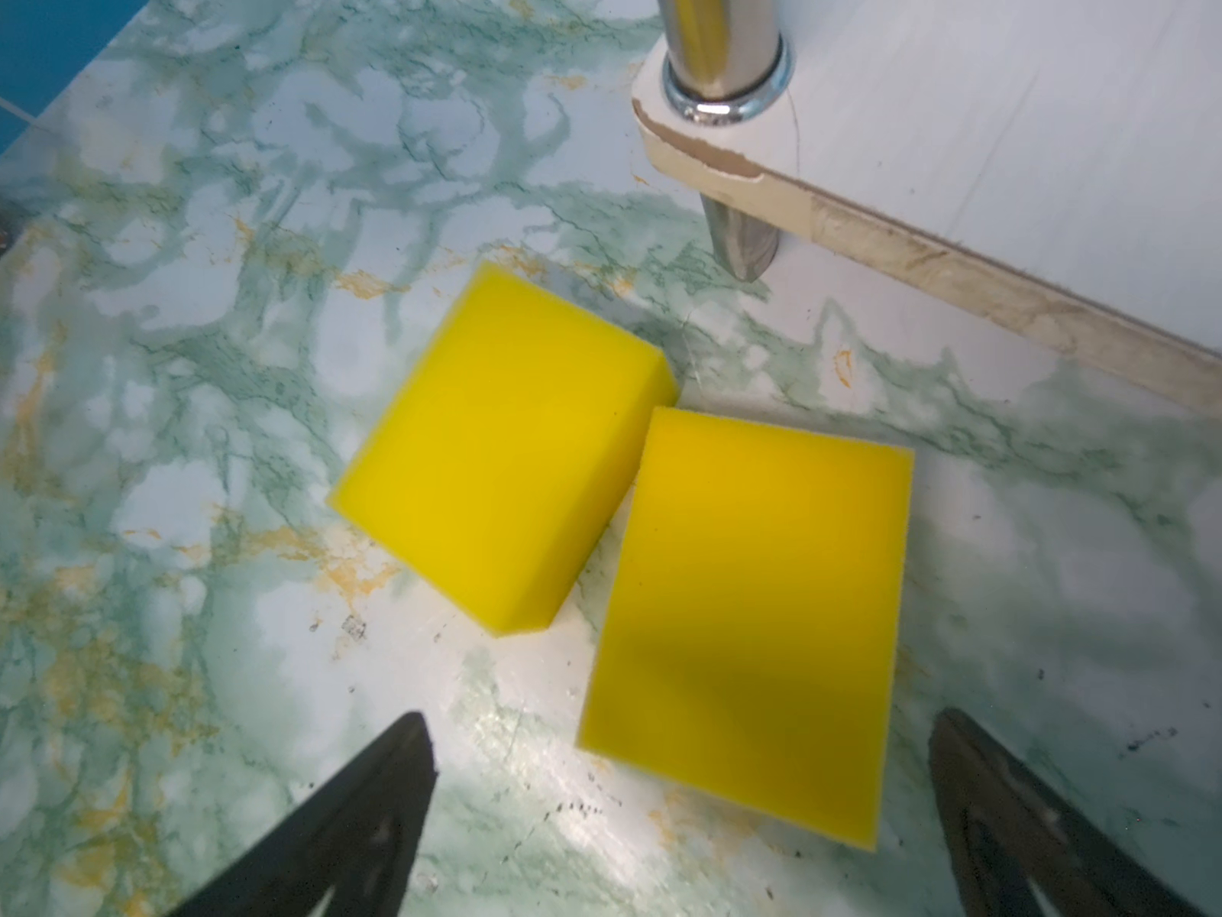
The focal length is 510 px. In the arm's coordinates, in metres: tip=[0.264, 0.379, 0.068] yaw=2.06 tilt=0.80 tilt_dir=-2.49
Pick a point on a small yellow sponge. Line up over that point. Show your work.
Small yellow sponge: pixel (488, 479)
Going straight down, the gripper lands at: (694, 711)
Offset right in the picture ~ -0.057 m
Offset up in the picture ~ 0.055 m
Picture right, in the arm's axes = (cos(yaw), sin(yaw)) = (cos(2.06), sin(2.06)) = (-0.470, 0.883)
Picture up, in the arm's axes = (-sin(yaw), cos(yaw)) = (-0.883, -0.470)
Move = offset right * picture right + offset up * picture up = -0.057 * (-0.470, 0.883) + 0.055 * (-0.883, -0.470) = (-0.022, -0.076) m
New position = tip + move = (0.264, 0.379) + (-0.022, -0.076) = (0.242, 0.303) m
Length of the move = sqrt((-0.022)**2 + (-0.076)**2) = 0.079 m
Lined up before moving (within 0.02 m)? 0.079 >= 0.02, so no
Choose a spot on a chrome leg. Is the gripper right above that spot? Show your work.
Chrome leg: pixel (742, 237)
Going straight down, the gripper lands at: (694, 711)
Offset right in the picture ~ 0.018 m
Offset up in the picture ~ 0.127 m
Picture right, in the arm's axes = (cos(yaw), sin(yaw)) = (cos(2.06), sin(2.06)) = (-0.470, 0.883)
Picture up, in the arm's axes = (-sin(yaw), cos(yaw)) = (-0.883, -0.470)
Move = offset right * picture right + offset up * picture up = 0.018 * (-0.470, 0.883) + 0.127 * (-0.883, -0.470) = (-0.121, -0.044) m
New position = tip + move = (0.264, 0.379) + (-0.121, -0.044) = (0.143, 0.335) m
Length of the move = sqrt((-0.121)**2 + (-0.044)**2) = 0.129 m
Lined up (within 0.02 m)? 0.129 >= 0.02, so no
